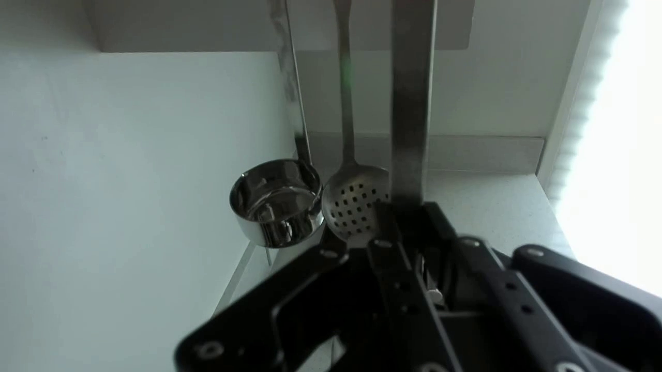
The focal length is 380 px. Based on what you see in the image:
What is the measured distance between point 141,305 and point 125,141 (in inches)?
7.20

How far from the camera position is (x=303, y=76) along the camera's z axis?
1.01 metres

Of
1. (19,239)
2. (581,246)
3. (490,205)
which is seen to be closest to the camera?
(19,239)

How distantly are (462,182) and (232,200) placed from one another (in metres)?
0.84

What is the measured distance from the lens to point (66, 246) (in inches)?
12.72

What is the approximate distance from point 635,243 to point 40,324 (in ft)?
4.82

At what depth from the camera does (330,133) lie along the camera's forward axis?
1.08m

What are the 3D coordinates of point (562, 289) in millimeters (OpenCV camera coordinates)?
(65, 29, 107)

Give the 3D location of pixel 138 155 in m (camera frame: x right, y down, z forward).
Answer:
(-0.209, -0.034, 0.409)

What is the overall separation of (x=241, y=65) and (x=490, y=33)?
23.15 inches

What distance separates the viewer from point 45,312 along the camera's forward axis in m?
0.31

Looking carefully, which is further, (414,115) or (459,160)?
(459,160)

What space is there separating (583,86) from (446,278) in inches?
42.67

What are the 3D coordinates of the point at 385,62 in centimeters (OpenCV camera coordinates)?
(13.1, -31.7, 96.1)

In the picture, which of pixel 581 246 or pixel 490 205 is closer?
pixel 490 205

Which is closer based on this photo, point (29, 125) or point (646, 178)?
point (29, 125)

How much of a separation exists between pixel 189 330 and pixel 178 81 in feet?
1.10

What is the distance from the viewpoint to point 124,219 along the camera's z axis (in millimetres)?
392

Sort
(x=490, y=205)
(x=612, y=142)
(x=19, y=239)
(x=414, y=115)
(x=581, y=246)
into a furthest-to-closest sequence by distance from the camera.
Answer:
(x=581, y=246) → (x=612, y=142) → (x=490, y=205) → (x=19, y=239) → (x=414, y=115)

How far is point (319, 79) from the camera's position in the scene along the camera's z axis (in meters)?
1.00

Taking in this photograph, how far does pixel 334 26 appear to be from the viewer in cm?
30.3

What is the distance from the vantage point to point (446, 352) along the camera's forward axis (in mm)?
73

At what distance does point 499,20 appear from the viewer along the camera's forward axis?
0.87 meters
